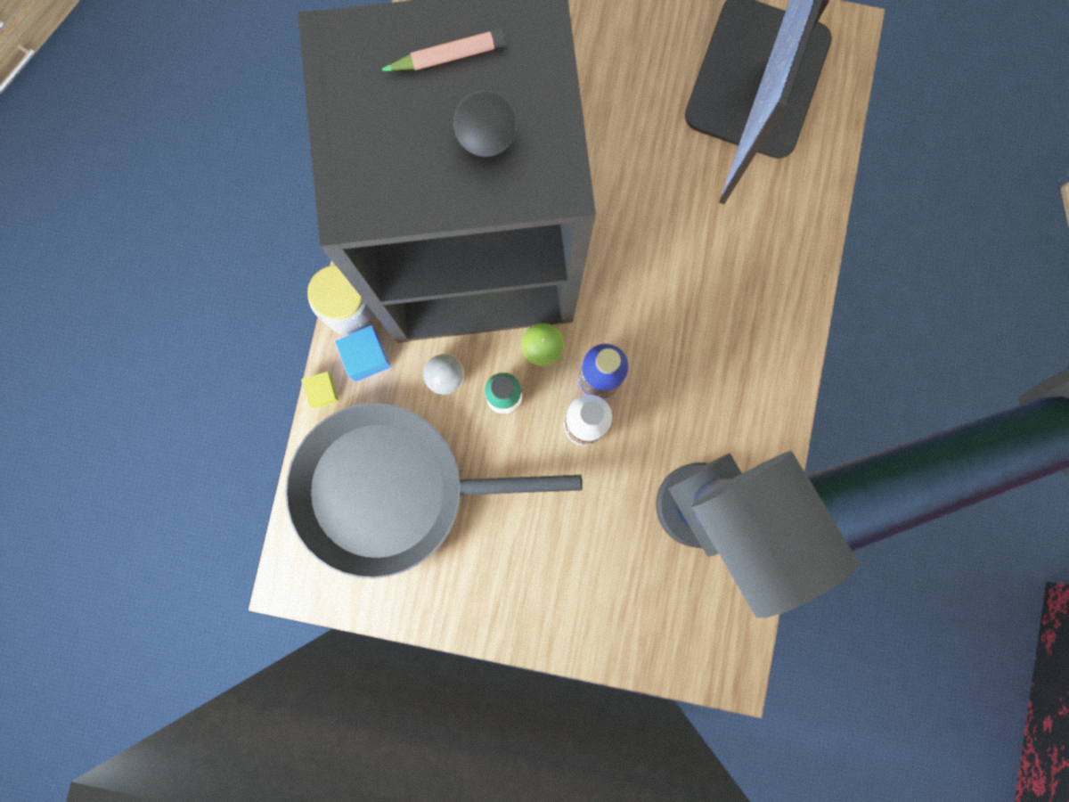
Operator: Seen from the camera, which is farther off, the spot at 788,117 or the bottle at 603,370?
(A) the spot at 788,117
(B) the bottle at 603,370
Robot: A
Operator: Check whether the distance from the camera to the pan at 383,490 exceeds 270 cm.
(A) Yes
(B) No
Robot: B
Operator: Tell me how far into the scene the spot at 1016,164 sits, measured from the camera.
(A) 116 cm
(B) 217 cm
Robot: B
Operator: Say which is nearer to the lens: the spot at 682,389 or the spot at 583,255.
(A) the spot at 583,255
(B) the spot at 682,389
Robot: A
Operator: what depth is the monitor at 744,71 at
(A) 142 cm
(B) 66 cm
Robot: A
Operator: please estimate depth for the spot at 308,315
(A) 795 cm
(B) 412 cm
(C) 213 cm
Robot: C
Operator: How far back from the lens is the spot at 387,469?
(A) 62 cm
(B) 92 cm
(C) 136 cm
Robot: C
